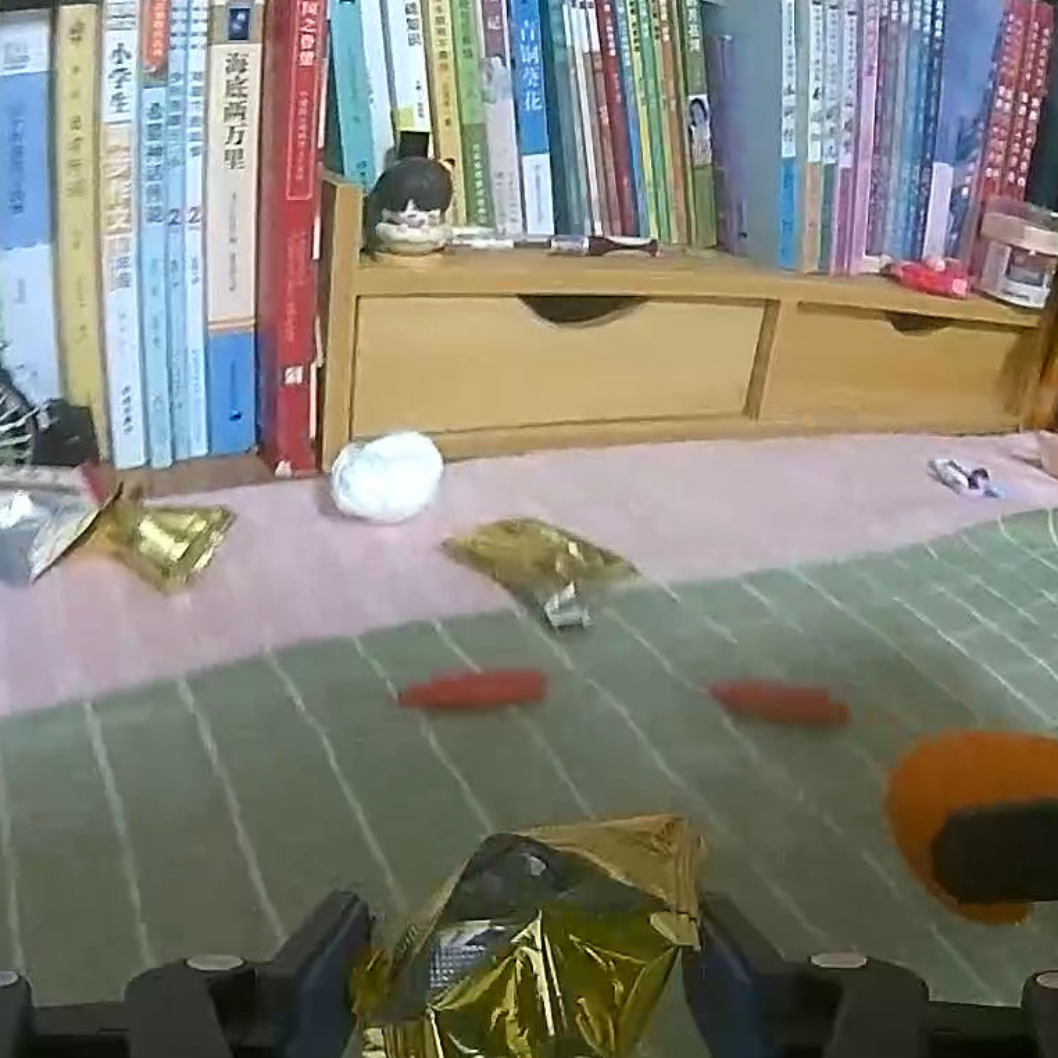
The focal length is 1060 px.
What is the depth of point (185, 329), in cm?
42.8
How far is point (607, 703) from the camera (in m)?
0.32
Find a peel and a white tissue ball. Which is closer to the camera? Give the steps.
Peel: at (957, 765), depth ≈ 20.1 cm
White tissue ball: at (389, 475), depth ≈ 39.9 cm
Depths: 20.1 < 39.9
Closer to the camera: peel
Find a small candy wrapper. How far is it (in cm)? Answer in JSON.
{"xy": [965, 475], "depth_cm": 53.4}
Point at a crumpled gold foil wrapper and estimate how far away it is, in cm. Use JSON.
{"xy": [528, 1000], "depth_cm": 13.5}
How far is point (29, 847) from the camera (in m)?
0.24
